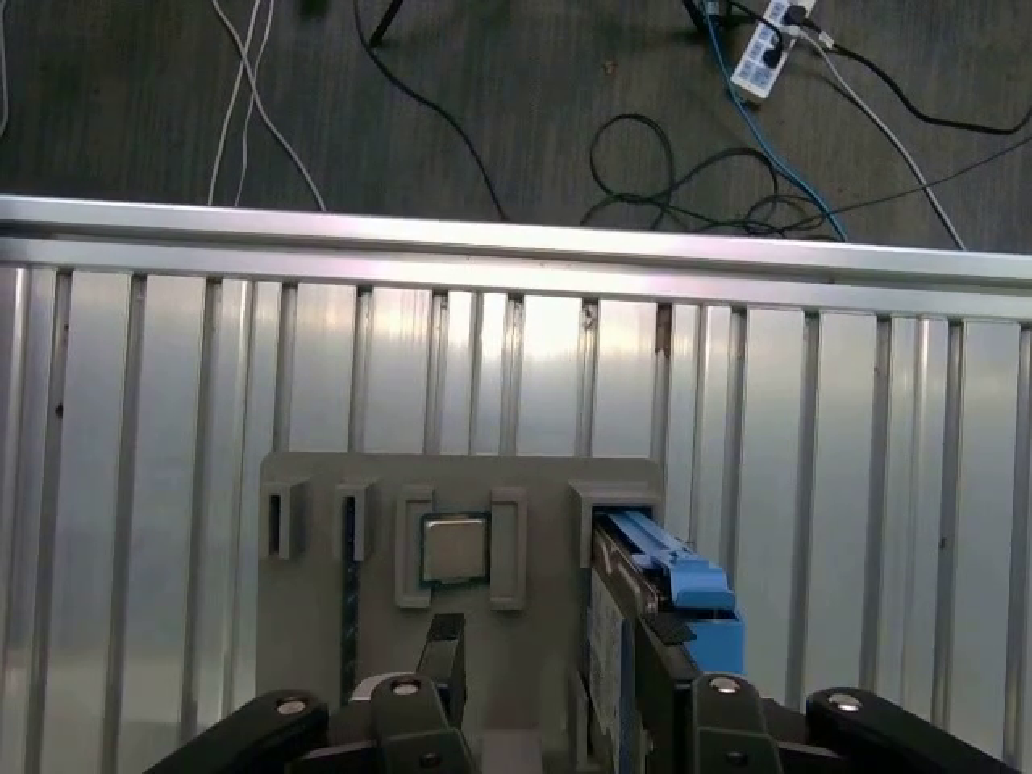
How far does the disk located at (669,589) sit from the white power strip located at (758,57)? Roughly is fine. Answer in a sentence.

The estimated distance from the disk to the white power strip is 128 cm.

Tell me how wide the small square silver processor chip is. Roughly is fine. Answer in a sentence.

Side to side, the width of the small square silver processor chip is about 3 cm.

Tell me how far it is between the silver slatted metal table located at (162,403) and the small square silver processor chip located at (455,550). Roughly is fine. Answer in a sentence.

The silver slatted metal table and the small square silver processor chip are 17 cm apart.

what is distance of the small square silver processor chip to the camera
Roughly is fine. Answer in a sentence.

The camera is separated from the small square silver processor chip by 32 cm.

Tell me the distance between the camera and the white power strip. Roughly is fine. Answer in a sentence.

The camera is separated from the white power strip by 118 cm.

